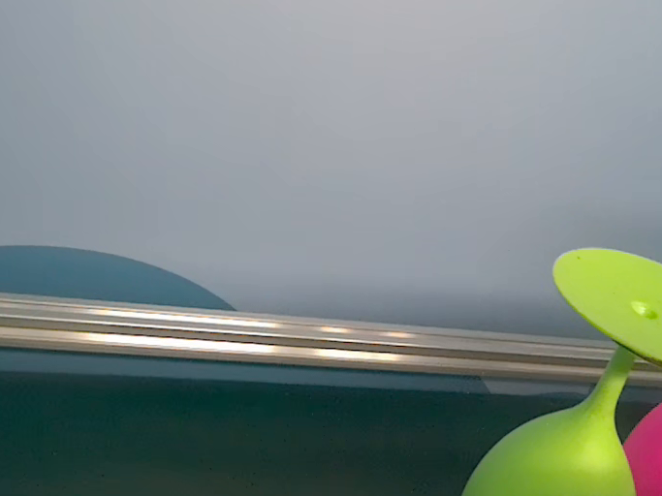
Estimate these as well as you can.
**What is the distance between the camera and pixel <542, 346>? Answer in m.**
0.623 m

**please estimate depth for pixel <314, 467>
Answer in m.**
0.547 m

**Find the distance between pixel <312, 68> and the camera. Answer in m.**
0.494 m

**what depth is pixel <420, 144> at
Answer in m.**
0.540 m

**Range to pixel <469, 12>? Answer in m.**
0.495 m

**distance camera pixel <609, 129>
Answer in m.**
0.564 m

**Where along the depth axis is pixel <202, 176>, counting from the camera? Answer in m.**
0.520 m

**Please determine how far apart pixel <609, 129> and pixel <542, 346> are. Answer in m.**
0.197 m

